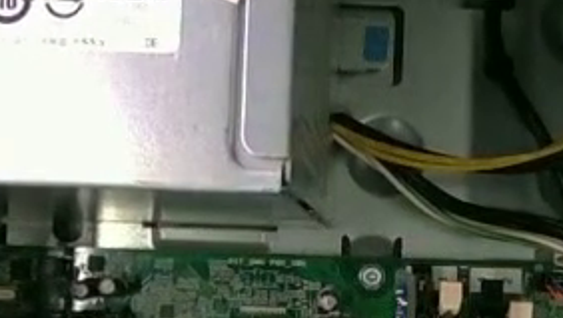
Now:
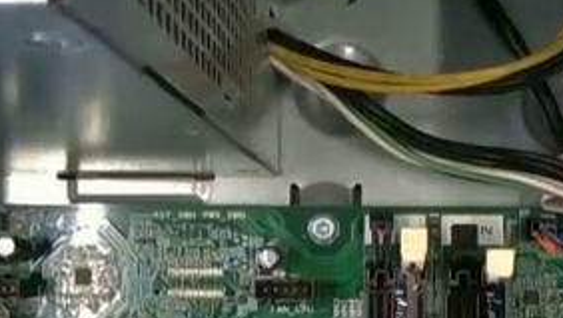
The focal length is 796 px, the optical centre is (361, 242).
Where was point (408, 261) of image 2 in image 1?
[445, 308]
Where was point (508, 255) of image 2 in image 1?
[527, 306]
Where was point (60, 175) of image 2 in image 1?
[146, 223]
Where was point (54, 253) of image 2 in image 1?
[142, 290]
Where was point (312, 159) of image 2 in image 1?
[360, 214]
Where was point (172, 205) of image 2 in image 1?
[244, 252]
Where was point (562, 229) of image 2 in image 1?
out of view
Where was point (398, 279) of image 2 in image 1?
out of view
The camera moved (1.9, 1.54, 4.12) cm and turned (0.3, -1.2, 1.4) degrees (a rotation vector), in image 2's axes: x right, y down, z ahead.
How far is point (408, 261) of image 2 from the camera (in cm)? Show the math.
Match in image 1: (445, 308)
Lens distortion: small
Without the rotation = (445, 308) rotated by (-0.3, 1.2, -1.4) degrees = (464, 310)
Shift in x = 464 - 408 = 56 px
Pixels from centre = 464 - 361 = 103 px
Depth = (focal length * move right - pixels from centre * move ahead) / shift = (796 * 1.9 - 103 * 4.12) / 56 = (1512.4 - 424.36) / 56 = 1088.04 / 56 = 19.4 cm
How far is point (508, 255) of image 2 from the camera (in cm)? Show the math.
Match in image 1: (527, 306)
Lens distortion: small
Without the rotation = (527, 306) rotated by (-0.3, 1.2, -1.4) degrees = (546, 306)
Shift in y = 306 - 255 = 51 px
Pixels from centre = 306 - 242 = 64 px
Depth = (focal length * move down - pixels from centre * move ahead) / shift = (796 * 1.54 - 64 * 4.12) / 51 = (1225.84 - 263.68) / 51 = 962.16 / 51 = 18.9 cm
